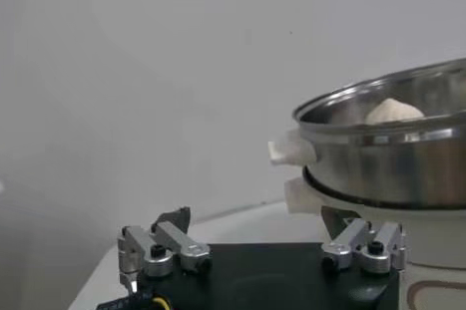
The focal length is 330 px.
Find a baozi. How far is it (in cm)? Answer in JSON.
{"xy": [395, 110], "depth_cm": 39.9}
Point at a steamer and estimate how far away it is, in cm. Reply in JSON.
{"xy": [436, 162], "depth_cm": 23.8}
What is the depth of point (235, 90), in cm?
64.5
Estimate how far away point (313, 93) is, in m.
0.65
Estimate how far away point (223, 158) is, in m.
0.67
